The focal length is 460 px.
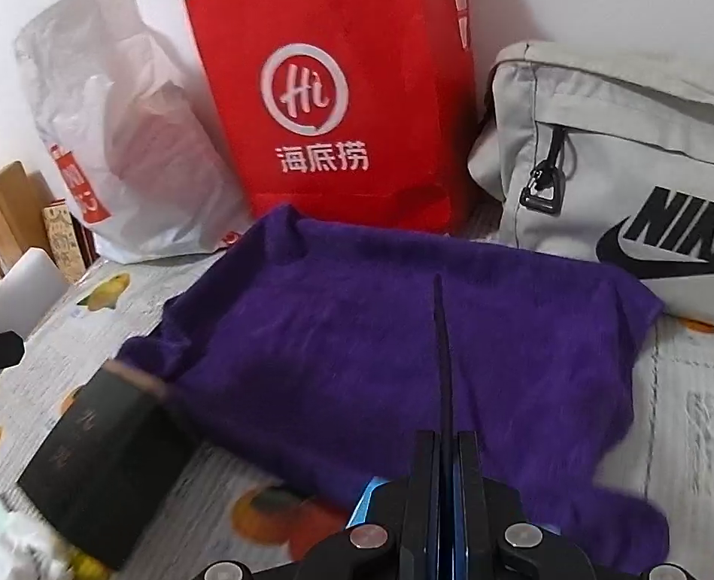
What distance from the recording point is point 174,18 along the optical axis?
19.46 inches

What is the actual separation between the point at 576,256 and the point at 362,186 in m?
0.195

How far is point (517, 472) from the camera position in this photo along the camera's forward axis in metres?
0.224

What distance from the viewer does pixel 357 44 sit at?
12.79 inches

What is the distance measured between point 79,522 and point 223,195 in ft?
1.197

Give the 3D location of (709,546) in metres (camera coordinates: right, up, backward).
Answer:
(0.177, -0.133, -0.160)

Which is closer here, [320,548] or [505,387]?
[320,548]

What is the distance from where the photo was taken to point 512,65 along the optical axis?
0.299 metres

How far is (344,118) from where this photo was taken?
0.371 m

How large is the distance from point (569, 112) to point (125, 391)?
34.8 cm

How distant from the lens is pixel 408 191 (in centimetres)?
39.2

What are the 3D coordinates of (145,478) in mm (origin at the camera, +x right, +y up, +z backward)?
(-140, -114, -256)

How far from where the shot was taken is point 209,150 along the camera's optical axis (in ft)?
1.569

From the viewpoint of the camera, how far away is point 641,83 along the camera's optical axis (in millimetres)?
240

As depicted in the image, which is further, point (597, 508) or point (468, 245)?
point (468, 245)

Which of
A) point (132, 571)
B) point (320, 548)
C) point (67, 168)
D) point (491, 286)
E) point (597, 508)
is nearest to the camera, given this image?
point (320, 548)

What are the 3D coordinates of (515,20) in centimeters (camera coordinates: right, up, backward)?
(13.5, 25.7, -36.3)

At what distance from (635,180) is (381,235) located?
206 mm

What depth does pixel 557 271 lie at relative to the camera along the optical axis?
0.310m

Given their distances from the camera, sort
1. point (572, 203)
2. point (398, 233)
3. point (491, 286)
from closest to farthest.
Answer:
point (572, 203), point (491, 286), point (398, 233)

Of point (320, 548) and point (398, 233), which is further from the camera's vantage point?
point (398, 233)

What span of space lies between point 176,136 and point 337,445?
359 millimetres

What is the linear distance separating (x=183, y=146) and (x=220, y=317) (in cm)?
19.5
